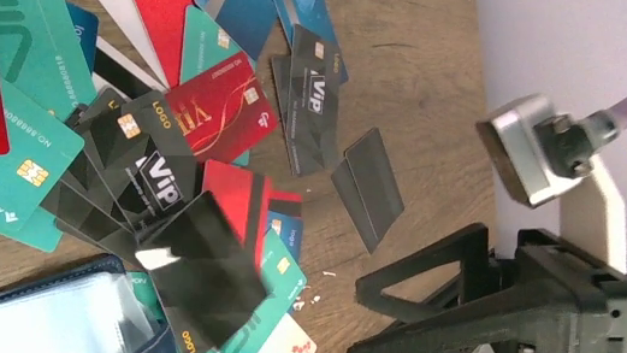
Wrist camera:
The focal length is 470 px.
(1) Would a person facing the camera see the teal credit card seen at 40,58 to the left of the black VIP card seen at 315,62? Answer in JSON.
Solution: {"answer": "no"}
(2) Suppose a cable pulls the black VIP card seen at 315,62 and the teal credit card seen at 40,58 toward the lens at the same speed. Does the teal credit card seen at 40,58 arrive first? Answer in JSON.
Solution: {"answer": "yes"}
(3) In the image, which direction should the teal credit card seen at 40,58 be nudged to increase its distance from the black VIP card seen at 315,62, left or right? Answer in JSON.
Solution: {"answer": "left"}
